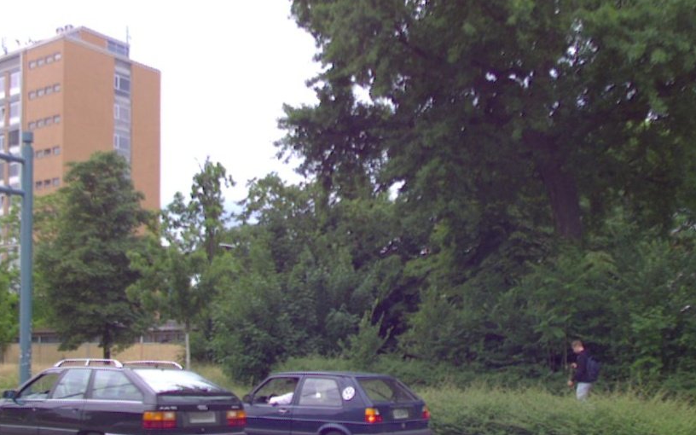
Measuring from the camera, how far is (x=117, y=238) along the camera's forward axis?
145 ft

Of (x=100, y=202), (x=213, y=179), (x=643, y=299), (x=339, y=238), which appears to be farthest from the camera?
(x=213, y=179)

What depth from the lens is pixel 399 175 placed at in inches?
844

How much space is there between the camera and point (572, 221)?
23625mm

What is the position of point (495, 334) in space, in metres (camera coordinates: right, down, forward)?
(3.66, 2.83, 21.11)

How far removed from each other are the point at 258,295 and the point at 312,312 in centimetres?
321

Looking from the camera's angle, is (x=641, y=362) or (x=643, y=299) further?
(x=643, y=299)

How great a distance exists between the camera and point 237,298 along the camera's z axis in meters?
29.5

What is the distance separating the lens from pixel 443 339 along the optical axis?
71.6 feet

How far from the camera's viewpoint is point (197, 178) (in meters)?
44.9

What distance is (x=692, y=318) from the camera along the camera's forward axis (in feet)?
60.8

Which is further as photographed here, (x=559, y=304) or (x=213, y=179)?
(x=213, y=179)

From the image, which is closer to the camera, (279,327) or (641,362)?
(641,362)

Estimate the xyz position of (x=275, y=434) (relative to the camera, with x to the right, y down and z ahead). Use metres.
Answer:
(-0.85, 2.42, 9.58)

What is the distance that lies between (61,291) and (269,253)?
548 inches

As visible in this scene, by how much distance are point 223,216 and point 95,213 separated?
6.57 metres

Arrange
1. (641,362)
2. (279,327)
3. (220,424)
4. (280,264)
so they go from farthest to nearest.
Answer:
(280,264) > (279,327) > (641,362) > (220,424)

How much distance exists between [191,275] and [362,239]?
879 inches

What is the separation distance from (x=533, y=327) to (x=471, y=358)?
3164mm

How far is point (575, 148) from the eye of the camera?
877 inches

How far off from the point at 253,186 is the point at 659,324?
25.9m

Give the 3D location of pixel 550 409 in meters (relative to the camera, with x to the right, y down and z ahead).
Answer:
(3.13, 2.89, 13.06)

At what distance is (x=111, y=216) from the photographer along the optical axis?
40738 millimetres
